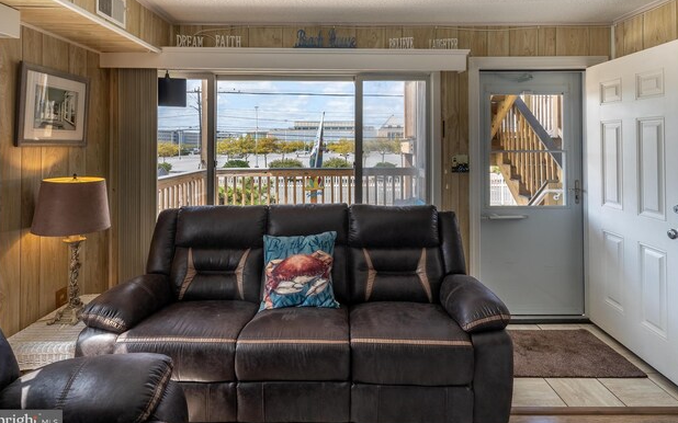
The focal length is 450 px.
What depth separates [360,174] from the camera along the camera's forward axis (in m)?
3.55

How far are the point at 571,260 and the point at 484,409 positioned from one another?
81.9 inches

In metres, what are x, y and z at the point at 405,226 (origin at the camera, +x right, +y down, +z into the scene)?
(0.42, 0.09, 2.79)

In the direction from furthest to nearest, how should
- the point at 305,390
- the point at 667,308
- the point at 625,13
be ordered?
the point at 625,13
the point at 667,308
the point at 305,390

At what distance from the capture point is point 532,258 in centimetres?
369

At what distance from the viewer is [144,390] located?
147 centimetres

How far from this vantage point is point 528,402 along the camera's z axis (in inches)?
95.1

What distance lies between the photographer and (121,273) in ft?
11.1

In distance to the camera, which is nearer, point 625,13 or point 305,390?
point 305,390

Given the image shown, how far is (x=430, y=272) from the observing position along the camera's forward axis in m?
2.71

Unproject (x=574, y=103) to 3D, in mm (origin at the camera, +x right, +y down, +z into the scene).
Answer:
(1926, -884, 3632)

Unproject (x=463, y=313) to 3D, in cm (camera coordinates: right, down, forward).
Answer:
(61, 51, 219)

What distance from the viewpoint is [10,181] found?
95.8 inches

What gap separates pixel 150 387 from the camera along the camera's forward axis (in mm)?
1496

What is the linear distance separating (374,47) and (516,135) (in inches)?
53.6

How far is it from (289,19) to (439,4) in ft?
3.67

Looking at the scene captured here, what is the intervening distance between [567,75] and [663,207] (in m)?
1.45

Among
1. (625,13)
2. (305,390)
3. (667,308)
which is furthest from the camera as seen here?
(625,13)

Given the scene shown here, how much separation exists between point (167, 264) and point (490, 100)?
276 centimetres

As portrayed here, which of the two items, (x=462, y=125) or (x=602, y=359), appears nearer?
(x=602, y=359)

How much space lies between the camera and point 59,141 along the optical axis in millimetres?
2785

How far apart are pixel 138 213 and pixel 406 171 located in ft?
6.85

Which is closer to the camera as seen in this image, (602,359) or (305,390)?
(305,390)
